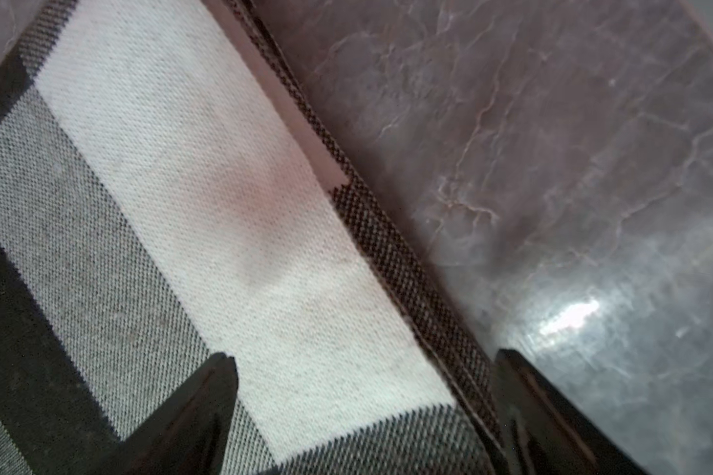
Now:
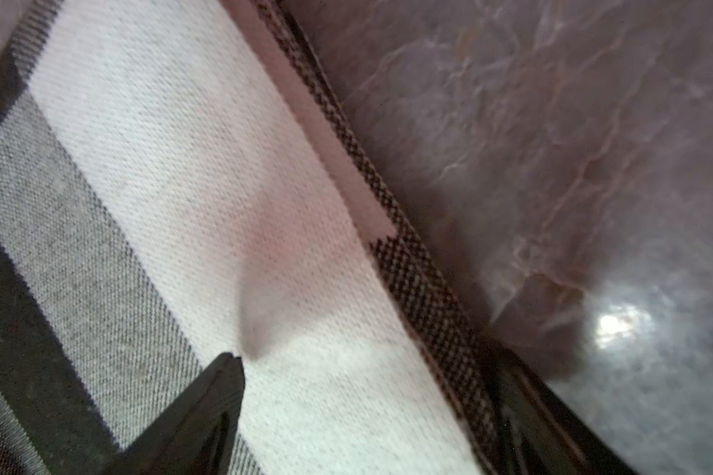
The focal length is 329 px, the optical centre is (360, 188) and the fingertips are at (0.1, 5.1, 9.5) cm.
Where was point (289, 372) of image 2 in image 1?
[267, 307]
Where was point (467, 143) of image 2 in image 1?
[398, 108]
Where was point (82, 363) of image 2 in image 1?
[73, 340]
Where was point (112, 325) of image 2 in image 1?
[105, 296]
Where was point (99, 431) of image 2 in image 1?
[87, 408]
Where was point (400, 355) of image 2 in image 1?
[355, 271]
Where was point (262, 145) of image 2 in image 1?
[239, 118]
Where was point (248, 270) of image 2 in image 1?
[231, 221]
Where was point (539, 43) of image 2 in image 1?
[440, 30]
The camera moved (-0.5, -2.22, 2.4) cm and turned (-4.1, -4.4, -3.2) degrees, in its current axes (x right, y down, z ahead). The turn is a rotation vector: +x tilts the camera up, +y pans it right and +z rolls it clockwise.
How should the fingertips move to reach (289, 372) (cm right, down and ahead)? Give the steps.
In image 1: (267, 307)
Lens distortion: small
With the camera's turn undone = (267, 307) rotated by (4.1, 4.4, 3.2) degrees = (290, 275)
Parallax in y = 275 − 372 = -97 px
Pixels from centre = 275 − 188 = 87 px
Depth = (focal length × move down − pixels from centre × move ahead) / parallax = (329 × (-2.22) − 87 × 2.4) / (-97) = (-730.38 − 208.8) / (-97) = -939.18 / (-97) = 9.7 cm
Right of the camera ≈ -2.1 cm
Down from the camera ≈ 5.1 cm
Offset = (right, down, depth) − fingertips = (-2.1, 5.1, 9.7) − (0.1, 5.1, 9.5) = (-2.2, 0.0, 0.2) cm
If I closed now, would that point be between the fingertips? maybe
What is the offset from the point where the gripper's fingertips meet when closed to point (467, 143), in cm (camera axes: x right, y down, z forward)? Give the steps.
In image 1: (398, 108)
Lens distortion: small
With the camera's turn undone = (398, 108) rotated by (4.1, 4.4, 3.2) degrees = (430, 84)
Parallax in y = 84 − 143 = -59 px
Pixels from centre = 84 − 188 = -104 px
Depth = (focal length × move down − pixels from centre × move ahead) / parallax = (329 × (-2.22) − (-104) × 2.4) / (-59) = (-730.38 − (-249.6)) / (-59) = -480.78 / (-59) = 8.1 cm
Right of the camera = (x − centre x) × depth / focal length = (467 − 360) × 8.1 / 329 = 2.6 cm
Down from the camera = (y − centre y) × depth / focal length = (143 − 188) × 8.1 / 329 = -1.1 cm
Offset = (right, down, depth) − fingertips = (2.6, -1.1, 8.1) − (0.1, 5.1, 9.5) = (2.5, -6.2, -1.4) cm
If I closed now, would that point be between the fingertips? no
